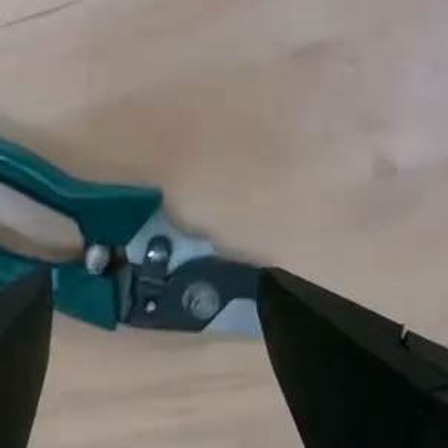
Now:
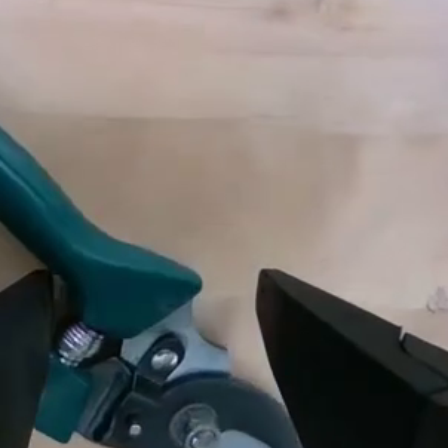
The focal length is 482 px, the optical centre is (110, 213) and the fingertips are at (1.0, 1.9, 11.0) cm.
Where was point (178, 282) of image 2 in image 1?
[142, 199]
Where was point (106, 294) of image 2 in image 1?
[95, 220]
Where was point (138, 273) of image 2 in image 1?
[112, 199]
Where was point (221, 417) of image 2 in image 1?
[217, 287]
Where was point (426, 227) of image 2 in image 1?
[343, 111]
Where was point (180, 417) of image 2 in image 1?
[182, 293]
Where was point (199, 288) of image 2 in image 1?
[158, 198]
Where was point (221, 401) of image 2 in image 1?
[213, 275]
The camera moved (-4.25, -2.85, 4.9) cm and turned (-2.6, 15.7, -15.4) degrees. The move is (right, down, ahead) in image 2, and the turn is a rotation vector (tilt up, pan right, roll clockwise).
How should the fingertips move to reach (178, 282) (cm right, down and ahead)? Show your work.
Match in image 1: (142, 199)
Lens distortion: small
Corrected for the turn = (142, 199) rotated by (2.6, -15.7, 15.4) degrees = (16, 168)
Disparity in x = 16 − 178 = -162 px
Pixels from centre = 16 − 110 = -94 px
Depth = (focal length × move right − pixels from centre × move ahead) / disparity = (482 × (-4.25) − (-94) × 4.9) / (-162) = (-2048.5 − (-460.6)) / (-162) = -1587.9 / (-162) = 9.8 cm
Right of the camera = (x − centre x) × depth / focal length = (178 − 110) × 9.8 / 482 = 1.4 cm
Down from the camera = (y − centre y) × depth / focal length = (282 − 213) × 9.8 / 482 = 1.4 cm
From the fingertips = (right, down, depth) − fingertips = (1.4, 1.4, 9.8) − (1.0, 1.9, 11.0) = (0.4, -0.5, -1.2) cm
Would closing now pinch that exact spot? yes
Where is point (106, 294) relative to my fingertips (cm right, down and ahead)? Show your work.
Match in image 1: (95, 220)
Lens distortion: small
Corrected for the turn = (95, 220) rotated by (2.6, -15.7, 15.4) degrees = (-39, 175)
Disparity in x = -39 − 106 = -145 px
Pixels from centre = -39 − 110 = -149 px
Depth = (focal length × move right − pixels from centre × move ahead) / disparity = (482 × (-4.25) − (-149) × 4.9) / (-145) = (-2048.5 − (-730.1)) / (-145) = -1318.4 / (-145) = 9.1 cm
Right of the camera = (x − centre x) × depth / focal length = (106 − 110) × 9.1 / 482 = -0.1 cm
Down from the camera = (y − centre y) × depth / focal length = (294 − 213) × 9.1 / 482 = 1.5 cm
From the fingertips = (right, down, depth) − fingertips = (-0.1, 1.5, 9.1) − (1.0, 1.9, 11.0) = (-1.1, -0.4, -1.9) cm
Would closing now pinch that exact spot? yes
